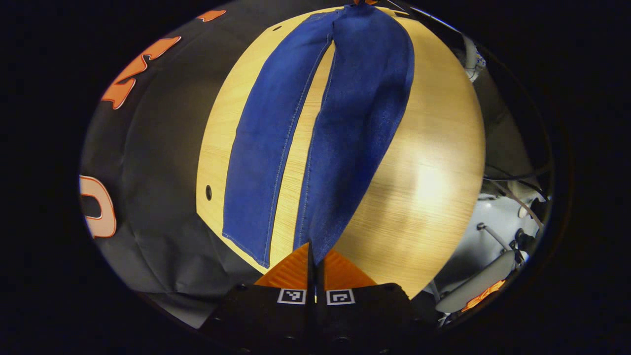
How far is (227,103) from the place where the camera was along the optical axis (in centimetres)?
45.7

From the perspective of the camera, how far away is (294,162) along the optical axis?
275mm

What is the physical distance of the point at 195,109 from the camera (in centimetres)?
44.6

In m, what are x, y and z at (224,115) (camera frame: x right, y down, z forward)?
(-0.323, -0.266, 0.456)

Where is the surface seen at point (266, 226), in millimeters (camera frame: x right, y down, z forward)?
(-100, 111, 309)

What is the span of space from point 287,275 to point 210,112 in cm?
75.1

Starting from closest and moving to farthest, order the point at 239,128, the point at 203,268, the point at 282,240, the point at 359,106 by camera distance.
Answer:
the point at 359,106
the point at 282,240
the point at 239,128
the point at 203,268

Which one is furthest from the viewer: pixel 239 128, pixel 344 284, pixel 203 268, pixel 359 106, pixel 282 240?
pixel 203 268

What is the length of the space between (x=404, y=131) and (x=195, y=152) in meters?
0.719

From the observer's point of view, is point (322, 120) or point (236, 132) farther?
point (236, 132)

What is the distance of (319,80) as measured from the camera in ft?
0.829

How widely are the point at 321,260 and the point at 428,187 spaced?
16.2 centimetres

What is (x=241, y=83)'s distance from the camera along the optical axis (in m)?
0.426

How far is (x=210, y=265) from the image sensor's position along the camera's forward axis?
524 millimetres

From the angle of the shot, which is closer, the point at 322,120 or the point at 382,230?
the point at 382,230

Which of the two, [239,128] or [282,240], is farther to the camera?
[239,128]

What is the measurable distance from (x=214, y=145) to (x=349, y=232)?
1.775 ft

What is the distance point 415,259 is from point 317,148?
0.245 metres

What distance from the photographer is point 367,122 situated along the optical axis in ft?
0.655

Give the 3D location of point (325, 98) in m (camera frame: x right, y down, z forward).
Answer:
(0.020, -0.162, 0.241)

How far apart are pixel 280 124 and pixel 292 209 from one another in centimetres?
19.3

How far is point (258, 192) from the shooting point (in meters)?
0.324

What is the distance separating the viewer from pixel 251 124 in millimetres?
352
